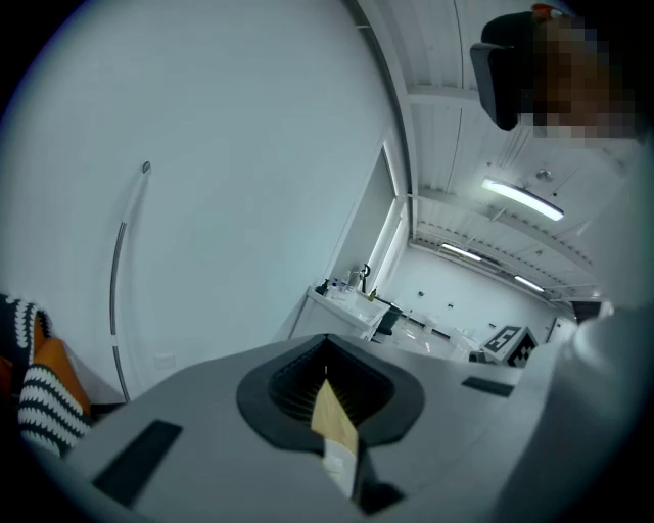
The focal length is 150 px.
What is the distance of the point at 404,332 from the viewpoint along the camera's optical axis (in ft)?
11.048

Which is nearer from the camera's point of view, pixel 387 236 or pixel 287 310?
pixel 287 310

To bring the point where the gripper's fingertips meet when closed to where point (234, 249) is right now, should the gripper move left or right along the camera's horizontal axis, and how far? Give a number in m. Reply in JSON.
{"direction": "left", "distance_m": 0.381}

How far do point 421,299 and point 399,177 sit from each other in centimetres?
397.6

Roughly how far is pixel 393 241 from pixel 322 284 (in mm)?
2842

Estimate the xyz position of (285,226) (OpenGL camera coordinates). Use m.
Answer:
(-0.204, 0.174, -0.739)

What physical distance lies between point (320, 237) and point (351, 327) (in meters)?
0.614

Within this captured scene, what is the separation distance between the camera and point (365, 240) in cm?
207.7

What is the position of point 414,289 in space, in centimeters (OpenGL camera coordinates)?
(281.9, -91.5, -452.1)

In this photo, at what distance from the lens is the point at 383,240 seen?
8.868 ft

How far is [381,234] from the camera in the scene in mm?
2686

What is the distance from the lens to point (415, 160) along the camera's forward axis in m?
1.654

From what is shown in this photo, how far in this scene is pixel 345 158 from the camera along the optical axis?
2.935 ft

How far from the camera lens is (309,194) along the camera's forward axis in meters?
0.779

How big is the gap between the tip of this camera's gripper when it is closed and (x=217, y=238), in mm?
581

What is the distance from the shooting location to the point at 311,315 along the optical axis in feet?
3.525

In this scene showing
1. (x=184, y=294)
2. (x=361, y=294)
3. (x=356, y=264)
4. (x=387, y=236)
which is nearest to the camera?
(x=184, y=294)

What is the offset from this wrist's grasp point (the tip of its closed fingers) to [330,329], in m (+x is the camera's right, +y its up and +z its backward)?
(0.018, -0.408, -0.877)

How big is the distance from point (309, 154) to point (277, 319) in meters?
0.973

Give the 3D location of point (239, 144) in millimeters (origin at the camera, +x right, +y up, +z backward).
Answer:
(-305, 410, -420)

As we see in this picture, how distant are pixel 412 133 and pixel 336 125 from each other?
1.199 metres

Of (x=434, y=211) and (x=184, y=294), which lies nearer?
(x=184, y=294)

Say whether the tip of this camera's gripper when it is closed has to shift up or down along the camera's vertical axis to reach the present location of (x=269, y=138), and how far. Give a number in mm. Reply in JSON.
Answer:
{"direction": "up", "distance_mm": 537}

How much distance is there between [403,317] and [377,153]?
15.934 ft

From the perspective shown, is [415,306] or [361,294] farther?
[415,306]

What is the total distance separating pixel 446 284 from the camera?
13.558 ft

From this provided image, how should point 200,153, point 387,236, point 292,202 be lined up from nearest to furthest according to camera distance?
point 200,153, point 292,202, point 387,236
